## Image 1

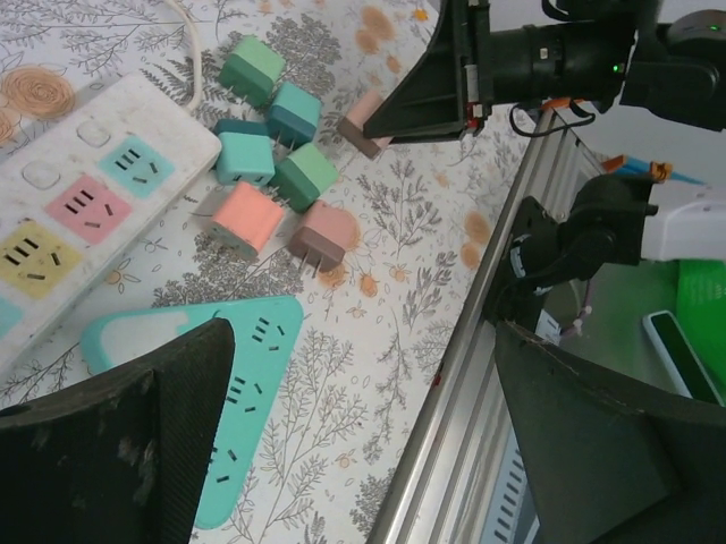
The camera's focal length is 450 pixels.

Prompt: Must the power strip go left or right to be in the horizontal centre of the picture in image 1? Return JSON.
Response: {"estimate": "right"}

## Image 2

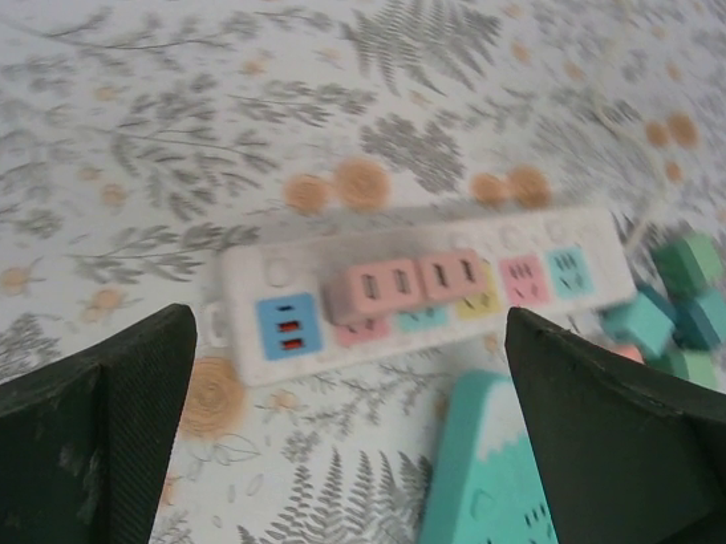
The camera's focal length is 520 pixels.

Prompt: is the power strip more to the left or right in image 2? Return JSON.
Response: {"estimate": "right"}

